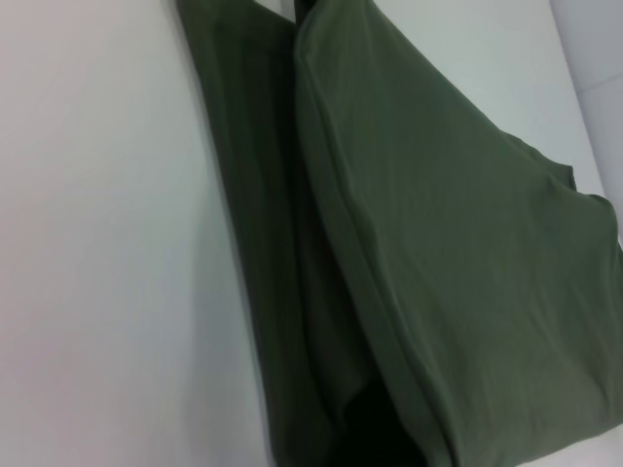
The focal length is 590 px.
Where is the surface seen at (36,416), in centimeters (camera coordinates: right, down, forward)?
(-5.7, 3.8, 12.6)

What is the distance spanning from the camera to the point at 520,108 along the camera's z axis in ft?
1.903

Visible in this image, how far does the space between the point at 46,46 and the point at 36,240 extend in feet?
0.181

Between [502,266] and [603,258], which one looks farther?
[603,258]

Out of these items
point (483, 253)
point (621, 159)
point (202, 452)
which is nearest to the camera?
point (202, 452)

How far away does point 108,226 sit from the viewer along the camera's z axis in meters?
0.155

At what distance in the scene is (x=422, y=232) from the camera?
11.21 inches

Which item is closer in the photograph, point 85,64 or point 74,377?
point 74,377

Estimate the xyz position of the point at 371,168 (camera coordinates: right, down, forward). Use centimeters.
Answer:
(2.8, -3.0, 25.4)

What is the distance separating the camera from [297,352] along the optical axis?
0.641ft

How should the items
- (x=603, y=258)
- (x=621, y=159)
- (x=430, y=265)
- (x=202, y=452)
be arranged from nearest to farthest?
(x=202, y=452), (x=430, y=265), (x=603, y=258), (x=621, y=159)

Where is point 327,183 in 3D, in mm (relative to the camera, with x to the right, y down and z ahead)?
(7, -18, 197)

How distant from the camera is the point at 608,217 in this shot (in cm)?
55.6

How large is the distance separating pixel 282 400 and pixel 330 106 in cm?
10.5

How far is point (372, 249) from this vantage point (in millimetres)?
191

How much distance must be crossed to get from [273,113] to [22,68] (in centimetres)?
9.2

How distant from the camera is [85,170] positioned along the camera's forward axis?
15.5cm

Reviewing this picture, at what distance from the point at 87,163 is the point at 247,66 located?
0.084 meters

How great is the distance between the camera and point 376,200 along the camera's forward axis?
0.251 m

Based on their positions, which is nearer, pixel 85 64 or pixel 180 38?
pixel 85 64

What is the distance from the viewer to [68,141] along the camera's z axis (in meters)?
0.154

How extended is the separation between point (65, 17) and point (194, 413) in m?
0.115

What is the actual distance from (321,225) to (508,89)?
424mm
